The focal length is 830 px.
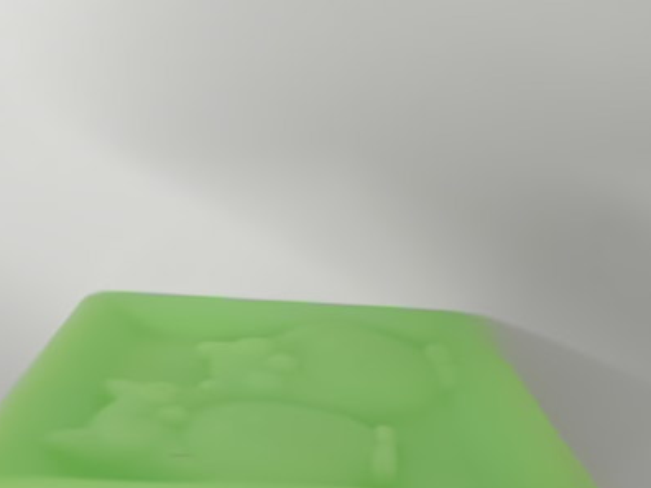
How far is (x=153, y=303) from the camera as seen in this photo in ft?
0.347

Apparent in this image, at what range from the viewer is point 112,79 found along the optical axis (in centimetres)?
10.4

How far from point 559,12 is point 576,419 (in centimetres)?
5.4

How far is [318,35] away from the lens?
10.4cm

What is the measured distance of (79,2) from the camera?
0.102 metres

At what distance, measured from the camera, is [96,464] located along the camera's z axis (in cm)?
7.1

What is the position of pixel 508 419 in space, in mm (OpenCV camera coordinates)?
(18, 18, 84)

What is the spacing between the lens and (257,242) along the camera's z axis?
0.357 feet

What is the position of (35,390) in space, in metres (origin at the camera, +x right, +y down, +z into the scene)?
(-0.029, 0.015, 0.081)

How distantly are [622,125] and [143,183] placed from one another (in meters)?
0.061

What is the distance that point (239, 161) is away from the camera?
0.350 feet

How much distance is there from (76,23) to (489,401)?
0.215ft

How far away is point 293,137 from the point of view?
0.106 meters

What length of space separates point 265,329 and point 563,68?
0.049 m

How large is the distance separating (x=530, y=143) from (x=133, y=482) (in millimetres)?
66

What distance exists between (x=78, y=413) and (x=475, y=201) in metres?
0.057

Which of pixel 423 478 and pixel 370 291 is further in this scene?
pixel 370 291

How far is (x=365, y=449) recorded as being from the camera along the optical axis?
77mm

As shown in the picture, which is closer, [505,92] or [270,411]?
[270,411]

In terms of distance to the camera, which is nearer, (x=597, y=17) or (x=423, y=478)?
(x=423, y=478)

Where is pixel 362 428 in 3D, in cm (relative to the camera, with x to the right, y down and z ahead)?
(0.4, 1.8, 8.1)
